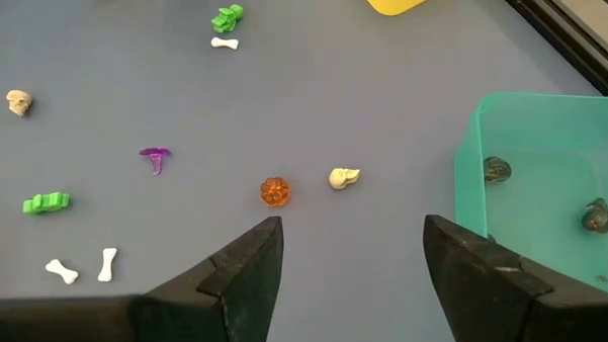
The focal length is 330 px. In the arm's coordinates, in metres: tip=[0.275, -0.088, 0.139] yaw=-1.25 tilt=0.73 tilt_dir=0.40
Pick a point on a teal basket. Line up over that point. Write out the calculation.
Teal basket: pixel (570, 140)
Spot straight below the gripper: (351, 275)
Offset right in the picture ≈ 0.170 m
Offset up in the picture ≈ 0.097 m
Picture right, in the arm's axes = (cos(yaw), sin(yaw)) = (cos(-1.25), sin(-1.25)) = (0.315, -0.949)
Picture up, in the arm's axes = (-sin(yaw), cos(yaw)) = (0.949, 0.315)
Move = offset right × picture right + offset up × picture up = 0.170 × (0.315, -0.949) + 0.097 × (0.949, 0.315) = (0.146, -0.131) m
Goal = tip + move = (0.275, -0.088) + (0.146, -0.131) = (0.421, -0.219) m
Length of the move = √(0.146² + (-0.131)²) = 0.196 m
Lined up before the move (within 0.02 m)? 0.196 ≥ 0.02, so no
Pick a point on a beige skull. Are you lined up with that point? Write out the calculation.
Beige skull: pixel (18, 99)
Spot straight below the gripper: (351, 275)
Offset right in the picture ≈ -0.293 m
Offset up in the picture ≈ 0.151 m
Picture right, in the arm's axes = (cos(yaw), sin(yaw)) = (cos(-1.25), sin(-1.25)) = (0.315, -0.949)
Picture up, in the arm's axes = (-sin(yaw), cos(yaw)) = (0.949, 0.315)
Move = offset right × picture right + offset up × picture up = -0.293 × (0.315, -0.949) + 0.151 × (0.949, 0.315) = (0.051, 0.326) m
Goal = tip + move = (0.275, -0.088) + (0.051, 0.326) = (0.326, 0.238) m
Length of the move = √(0.051² + 0.326²) = 0.330 m
Lined up (within 0.02 m)? 0.330 ≥ 0.02, so no
